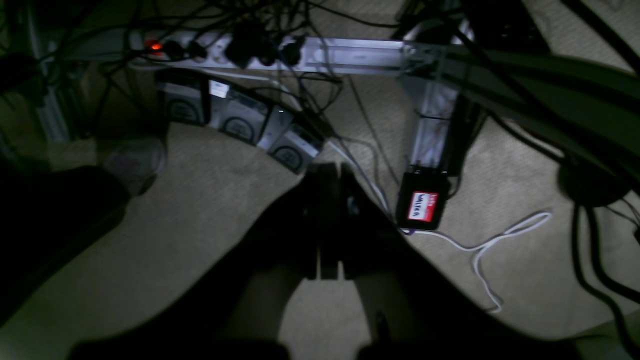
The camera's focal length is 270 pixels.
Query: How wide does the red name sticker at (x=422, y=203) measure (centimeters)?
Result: 5.6 cm
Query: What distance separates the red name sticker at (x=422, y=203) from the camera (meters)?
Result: 0.598 m
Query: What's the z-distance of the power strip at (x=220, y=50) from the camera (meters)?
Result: 0.458 m
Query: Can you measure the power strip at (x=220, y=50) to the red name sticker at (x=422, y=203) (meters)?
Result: 0.496 m
